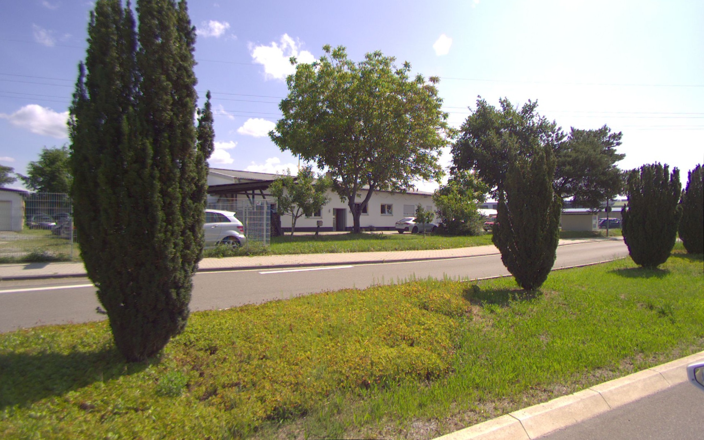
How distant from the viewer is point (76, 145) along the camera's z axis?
286cm

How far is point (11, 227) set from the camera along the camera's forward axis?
2630cm

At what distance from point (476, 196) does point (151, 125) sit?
98.5ft

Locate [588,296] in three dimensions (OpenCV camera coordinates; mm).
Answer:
(4462, 1355, 6883)

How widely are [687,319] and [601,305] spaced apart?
1.07m

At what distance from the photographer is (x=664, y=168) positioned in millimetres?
11191

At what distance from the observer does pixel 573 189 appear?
32944 mm

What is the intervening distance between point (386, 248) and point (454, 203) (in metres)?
13.6

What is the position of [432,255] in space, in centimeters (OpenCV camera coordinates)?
(300, 119, 1389)

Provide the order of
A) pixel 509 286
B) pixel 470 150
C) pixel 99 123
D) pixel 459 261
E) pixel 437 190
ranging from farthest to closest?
pixel 470 150 > pixel 437 190 > pixel 459 261 > pixel 509 286 > pixel 99 123

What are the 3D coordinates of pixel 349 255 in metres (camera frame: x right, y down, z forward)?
(-0.17, 1.13, 12.95)

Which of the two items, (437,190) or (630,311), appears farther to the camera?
(437,190)

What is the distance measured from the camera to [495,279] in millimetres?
8497

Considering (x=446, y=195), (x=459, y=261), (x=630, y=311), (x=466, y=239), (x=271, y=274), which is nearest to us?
(x=630, y=311)

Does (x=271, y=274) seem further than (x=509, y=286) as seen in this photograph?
Yes

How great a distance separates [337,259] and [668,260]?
1167 cm

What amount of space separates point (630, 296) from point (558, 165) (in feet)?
101

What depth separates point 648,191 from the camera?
37.0ft

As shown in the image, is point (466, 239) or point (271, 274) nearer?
point (271, 274)

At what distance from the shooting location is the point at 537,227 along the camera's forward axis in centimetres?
706

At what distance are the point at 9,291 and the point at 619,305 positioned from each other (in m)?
11.1

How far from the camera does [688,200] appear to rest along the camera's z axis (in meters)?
15.5

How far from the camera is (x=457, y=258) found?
44.2ft
